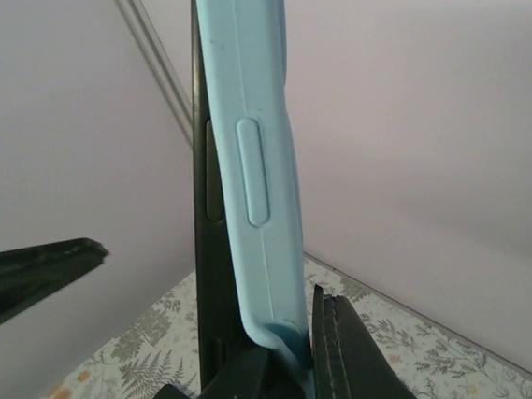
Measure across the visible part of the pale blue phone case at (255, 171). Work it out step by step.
Actual size ≈ 1.2 cm
Edge pixels: (221, 174), (296, 168)
Size in pixels = √((296 − 221)² + (174 − 168)²) = 75 px
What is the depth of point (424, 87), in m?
0.33
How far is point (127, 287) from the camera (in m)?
0.76
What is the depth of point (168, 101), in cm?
71.9
